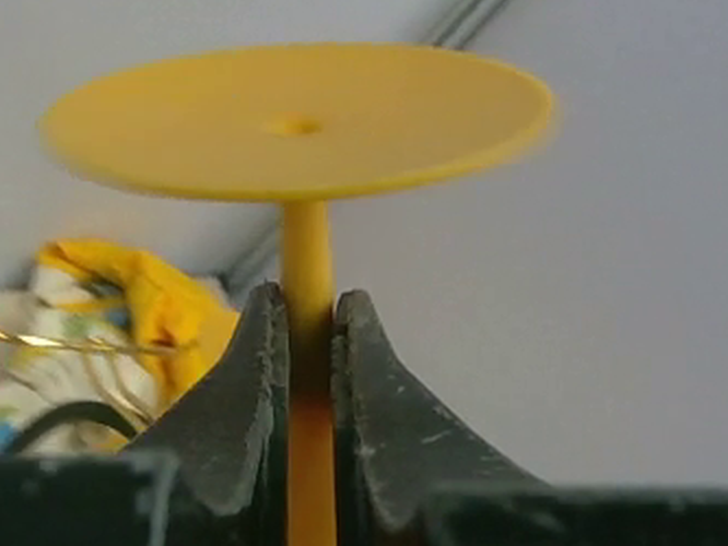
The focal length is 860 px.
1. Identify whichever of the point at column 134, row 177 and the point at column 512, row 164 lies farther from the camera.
Between the point at column 512, row 164 and the point at column 134, row 177, the one that lies farther from the camera is the point at column 512, row 164.
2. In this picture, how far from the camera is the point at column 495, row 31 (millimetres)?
The point at column 495, row 31 appears at a camera distance of 870 mm.
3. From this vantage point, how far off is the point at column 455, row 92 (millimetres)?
Along the camera's viewing axis, the point at column 455, row 92 is 135 mm out.
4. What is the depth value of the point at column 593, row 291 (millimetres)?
The distance from the camera to the point at column 593, row 291 is 830 mm.
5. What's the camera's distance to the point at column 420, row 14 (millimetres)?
In camera coordinates, the point at column 420, row 14 has a depth of 854 mm.
